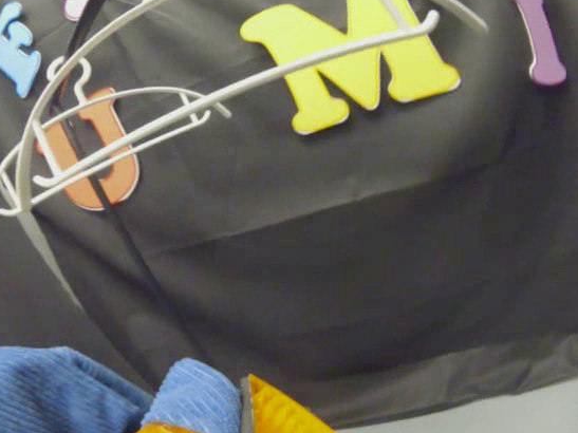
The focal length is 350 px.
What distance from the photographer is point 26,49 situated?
1.699 feet

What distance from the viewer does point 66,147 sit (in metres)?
0.607

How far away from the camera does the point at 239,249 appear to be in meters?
0.744

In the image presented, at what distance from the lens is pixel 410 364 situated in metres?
0.856

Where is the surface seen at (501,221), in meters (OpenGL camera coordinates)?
(0.489, 0.001, -0.666)

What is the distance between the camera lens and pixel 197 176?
2.255 ft

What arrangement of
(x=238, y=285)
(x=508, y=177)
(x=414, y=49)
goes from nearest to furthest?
1. (x=414, y=49)
2. (x=508, y=177)
3. (x=238, y=285)

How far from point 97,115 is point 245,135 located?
0.318 metres

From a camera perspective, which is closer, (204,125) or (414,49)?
(414,49)

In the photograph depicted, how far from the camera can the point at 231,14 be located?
547mm

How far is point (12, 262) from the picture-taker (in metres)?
0.606

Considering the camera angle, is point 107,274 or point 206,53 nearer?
point 206,53

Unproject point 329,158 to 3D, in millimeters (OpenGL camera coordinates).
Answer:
(81, 129, -661)

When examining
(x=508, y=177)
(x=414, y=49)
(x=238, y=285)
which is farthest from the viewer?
(x=238, y=285)

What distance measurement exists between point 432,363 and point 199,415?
3.244ft

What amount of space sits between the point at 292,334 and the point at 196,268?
1.032ft

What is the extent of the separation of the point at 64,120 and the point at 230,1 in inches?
17.60

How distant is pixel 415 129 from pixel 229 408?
64.0 cm

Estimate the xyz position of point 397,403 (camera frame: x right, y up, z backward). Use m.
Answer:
(0.356, -0.616, -0.838)

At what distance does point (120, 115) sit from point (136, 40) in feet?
0.634

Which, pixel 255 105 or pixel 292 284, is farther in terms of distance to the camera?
pixel 292 284

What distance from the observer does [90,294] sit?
2.353 feet

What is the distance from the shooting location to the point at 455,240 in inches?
27.50
